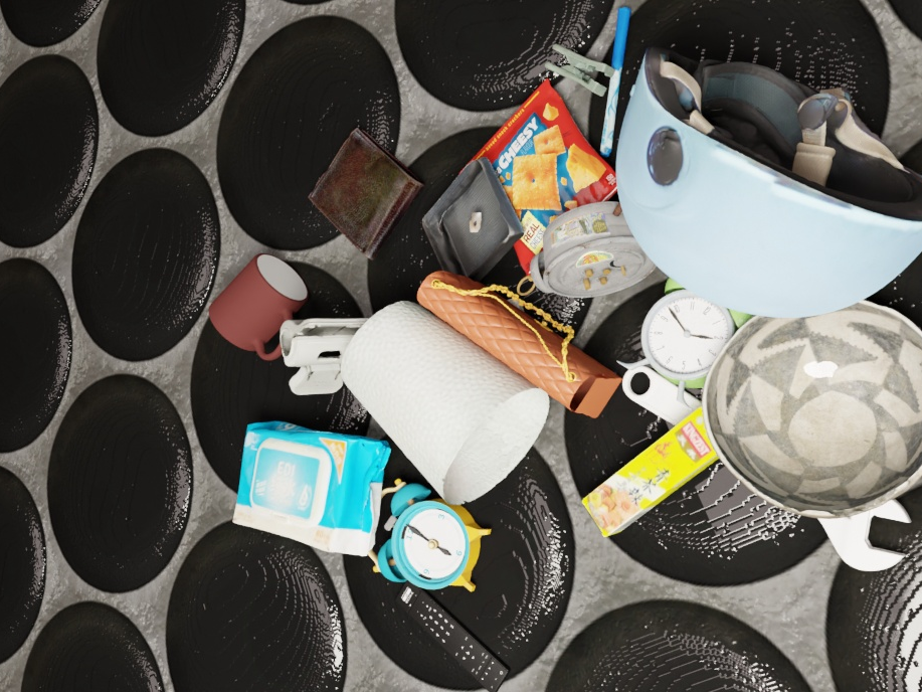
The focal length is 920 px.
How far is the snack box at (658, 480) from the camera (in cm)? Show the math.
Edges: (592, 518), (707, 433)
Physical span ≈ 12.4 cm
Span in the image = √((707 - 592)² + (518 - 433)²) = 143 px
Depth = focal length × physical span / span in the image = 920 × 12.4 / 143 = 79.8 cm
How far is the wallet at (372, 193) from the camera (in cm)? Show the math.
Edges: (392, 155), (337, 230)
Physical span ≈ 10.0 cm
Span in the image = √((392 - 337)² + (230 - 155)²) = 93 px
Depth = focal length × physical span / span in the image = 920 × 10.0 / 93 = 98.9 cm
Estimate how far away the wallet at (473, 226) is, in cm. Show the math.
Edges: (505, 191), (438, 261)
Physical span ≈ 9.5 cm
Span in the image = √((505 - 438)² + (261 - 191)²) = 97 px
Depth = focal length × physical span / span in the image = 920 × 9.5 / 97 = 90.1 cm
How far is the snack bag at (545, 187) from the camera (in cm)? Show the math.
Edges: (515, 251), (612, 167)
Physical span ≈ 12.3 cm
Span in the image = √((612 - 515)² + (251 - 167)²) = 128 px
Depth = focal length × physical span / span in the image = 920 × 12.3 / 128 = 88.4 cm
